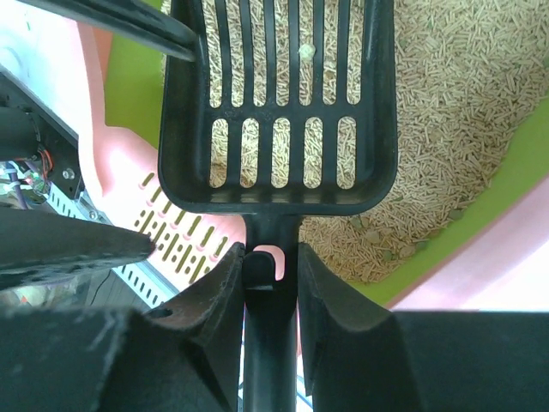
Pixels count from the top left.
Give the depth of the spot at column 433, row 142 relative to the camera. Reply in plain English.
The distance from the camera to the spot at column 433, row 142 is 0.209 metres.

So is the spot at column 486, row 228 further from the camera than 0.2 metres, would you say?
no

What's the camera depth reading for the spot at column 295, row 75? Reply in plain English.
In this image, the depth of the spot at column 295, row 75 is roughly 0.161 metres.

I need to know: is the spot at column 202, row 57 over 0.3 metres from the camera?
no

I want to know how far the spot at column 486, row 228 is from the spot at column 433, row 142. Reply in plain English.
Taking depth into account, the spot at column 486, row 228 and the spot at column 433, row 142 are 0.116 metres apart.

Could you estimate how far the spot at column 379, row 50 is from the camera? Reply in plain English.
The depth at the spot at column 379, row 50 is 0.146 metres.

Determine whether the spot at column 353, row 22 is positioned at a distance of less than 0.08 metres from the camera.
no

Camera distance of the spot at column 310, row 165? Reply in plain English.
Measured from the camera, the spot at column 310, row 165 is 0.160 metres away.

